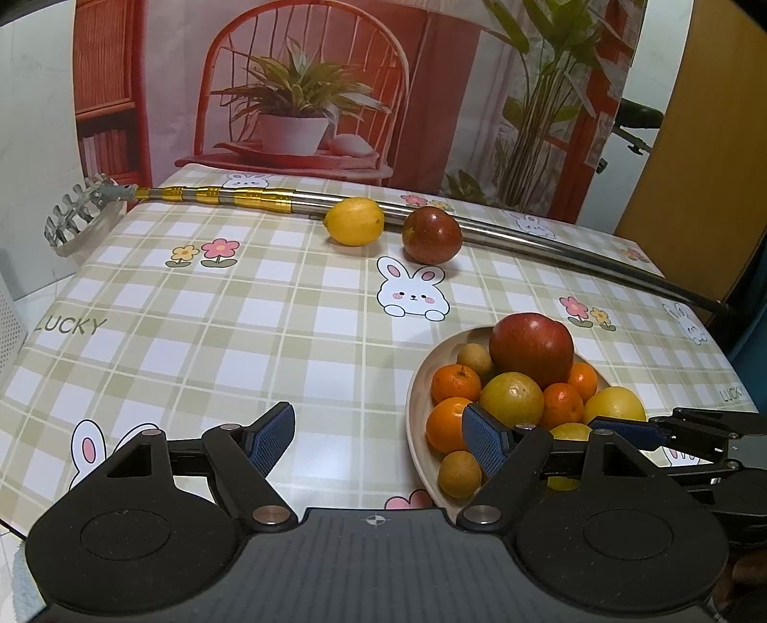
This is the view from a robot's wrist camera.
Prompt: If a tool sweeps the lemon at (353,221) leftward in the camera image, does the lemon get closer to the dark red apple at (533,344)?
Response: no

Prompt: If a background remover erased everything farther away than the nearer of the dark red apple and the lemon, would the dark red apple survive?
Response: yes

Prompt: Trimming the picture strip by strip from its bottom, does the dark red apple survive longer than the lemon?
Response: no

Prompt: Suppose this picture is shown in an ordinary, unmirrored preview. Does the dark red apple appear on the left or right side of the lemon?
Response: right

